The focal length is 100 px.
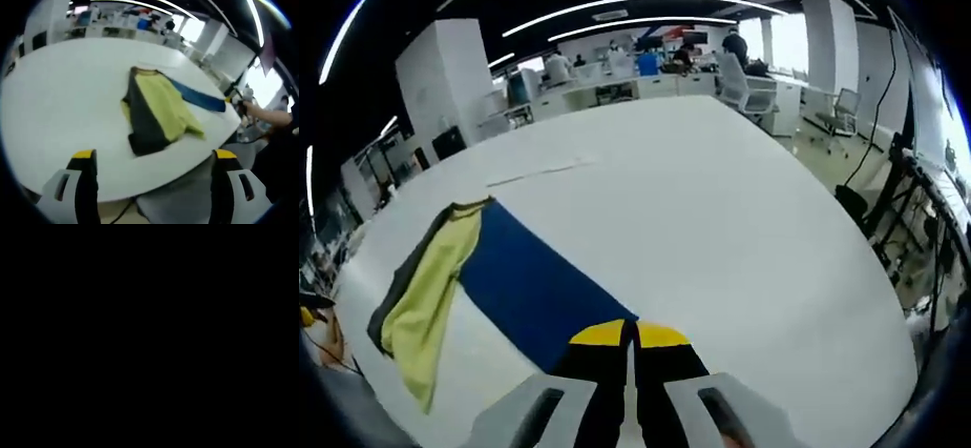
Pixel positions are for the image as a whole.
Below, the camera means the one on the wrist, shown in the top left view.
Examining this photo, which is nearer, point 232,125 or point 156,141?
point 156,141

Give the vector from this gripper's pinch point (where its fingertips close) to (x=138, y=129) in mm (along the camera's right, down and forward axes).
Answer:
(-35, 3, 130)

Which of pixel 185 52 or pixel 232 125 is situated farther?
pixel 185 52

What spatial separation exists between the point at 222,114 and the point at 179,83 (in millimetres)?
340

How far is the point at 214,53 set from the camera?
11.034 feet

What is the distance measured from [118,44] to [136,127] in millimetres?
762

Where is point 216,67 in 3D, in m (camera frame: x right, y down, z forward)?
(3.018, -2.000, 3.702)

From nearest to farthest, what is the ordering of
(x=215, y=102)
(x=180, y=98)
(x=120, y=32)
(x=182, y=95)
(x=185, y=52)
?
(x=180, y=98)
(x=182, y=95)
(x=215, y=102)
(x=185, y=52)
(x=120, y=32)

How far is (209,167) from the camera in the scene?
0.273 metres

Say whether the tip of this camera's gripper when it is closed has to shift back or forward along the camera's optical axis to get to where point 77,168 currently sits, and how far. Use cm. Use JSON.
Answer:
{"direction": "back", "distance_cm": 7.0}

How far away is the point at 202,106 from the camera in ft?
1.575

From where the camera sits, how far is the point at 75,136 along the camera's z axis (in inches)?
7.69

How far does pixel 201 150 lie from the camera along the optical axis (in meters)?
0.305

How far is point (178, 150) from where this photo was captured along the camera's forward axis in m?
0.281

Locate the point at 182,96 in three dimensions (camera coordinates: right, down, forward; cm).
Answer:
(13.9, -6.3, 46.1)

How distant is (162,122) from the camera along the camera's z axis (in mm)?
314

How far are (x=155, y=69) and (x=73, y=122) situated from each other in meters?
0.494

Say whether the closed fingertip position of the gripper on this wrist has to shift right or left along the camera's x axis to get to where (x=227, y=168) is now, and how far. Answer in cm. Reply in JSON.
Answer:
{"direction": "right", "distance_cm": 7.0}

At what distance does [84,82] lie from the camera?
1.023 feet

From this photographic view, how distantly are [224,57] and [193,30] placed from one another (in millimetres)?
2070

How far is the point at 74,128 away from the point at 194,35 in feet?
18.324

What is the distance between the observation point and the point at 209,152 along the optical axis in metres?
0.311

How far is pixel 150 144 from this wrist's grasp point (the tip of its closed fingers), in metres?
0.121

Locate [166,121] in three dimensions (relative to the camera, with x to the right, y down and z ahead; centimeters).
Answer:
(4.2, 3.7, 31.3)

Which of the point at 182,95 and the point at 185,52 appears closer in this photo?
the point at 182,95

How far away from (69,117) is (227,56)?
17.228ft

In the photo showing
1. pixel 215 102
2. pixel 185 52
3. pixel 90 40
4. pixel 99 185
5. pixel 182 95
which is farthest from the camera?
pixel 185 52
